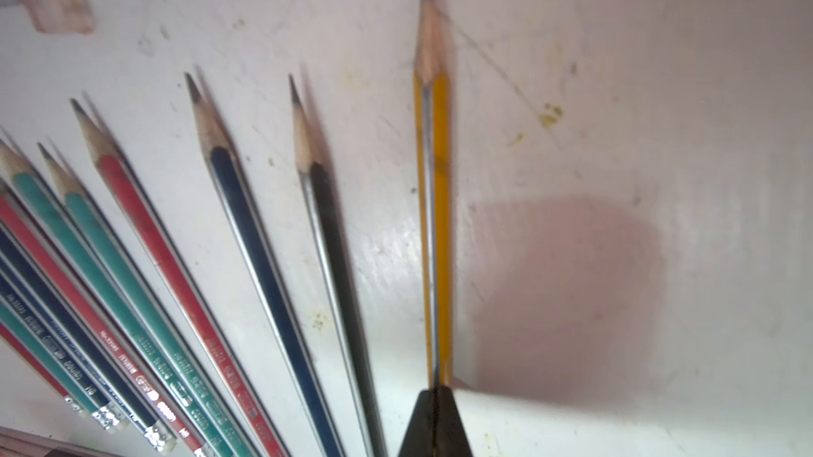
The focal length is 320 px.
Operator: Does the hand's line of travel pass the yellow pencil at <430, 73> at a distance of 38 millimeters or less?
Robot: nope
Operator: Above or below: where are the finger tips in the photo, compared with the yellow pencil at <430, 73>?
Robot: The finger tips appear below the yellow pencil at <430, 73> in the photo.
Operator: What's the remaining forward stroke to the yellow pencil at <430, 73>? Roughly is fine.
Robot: Close to 1 centimeter.
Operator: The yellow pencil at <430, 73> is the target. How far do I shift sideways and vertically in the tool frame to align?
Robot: The gripper should go 3 millimeters left and 85 millimeters up.
